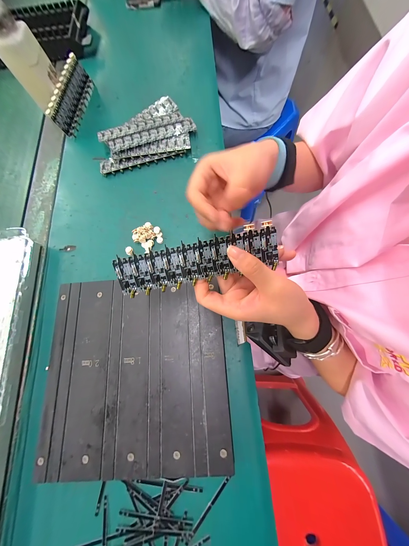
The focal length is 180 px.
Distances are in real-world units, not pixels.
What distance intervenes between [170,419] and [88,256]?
25.8 cm

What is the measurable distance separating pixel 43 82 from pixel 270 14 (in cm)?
45.9

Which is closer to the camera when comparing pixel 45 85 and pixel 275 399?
pixel 45 85

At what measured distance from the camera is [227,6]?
1.272ft

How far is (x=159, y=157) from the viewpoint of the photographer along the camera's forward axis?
31.2 centimetres

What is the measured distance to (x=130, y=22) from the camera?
16.42 inches

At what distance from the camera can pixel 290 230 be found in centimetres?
27.8

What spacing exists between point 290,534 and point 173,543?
393 mm

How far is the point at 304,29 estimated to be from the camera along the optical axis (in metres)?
0.460

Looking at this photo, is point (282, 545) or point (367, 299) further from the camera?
point (282, 545)

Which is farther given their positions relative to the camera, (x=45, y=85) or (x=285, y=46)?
(x=285, y=46)

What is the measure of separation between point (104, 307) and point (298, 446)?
1.794 ft

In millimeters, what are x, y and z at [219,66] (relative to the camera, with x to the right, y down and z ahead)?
(43, -609, 519)

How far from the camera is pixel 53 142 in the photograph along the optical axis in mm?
340

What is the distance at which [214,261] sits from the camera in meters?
0.170

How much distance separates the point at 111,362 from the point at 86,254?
0.553 ft

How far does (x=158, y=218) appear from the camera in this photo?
292 mm

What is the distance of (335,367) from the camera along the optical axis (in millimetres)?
234

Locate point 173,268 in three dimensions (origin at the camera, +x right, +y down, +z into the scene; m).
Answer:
(-0.030, -0.005, 0.171)

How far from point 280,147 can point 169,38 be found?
463 millimetres

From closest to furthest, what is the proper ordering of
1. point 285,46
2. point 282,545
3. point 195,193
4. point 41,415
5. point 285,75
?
point 195,193, point 41,415, point 282,545, point 285,46, point 285,75

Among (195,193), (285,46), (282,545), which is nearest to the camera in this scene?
(195,193)

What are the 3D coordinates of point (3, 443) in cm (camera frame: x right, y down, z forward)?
(-22.8, 19.4, 20.0)
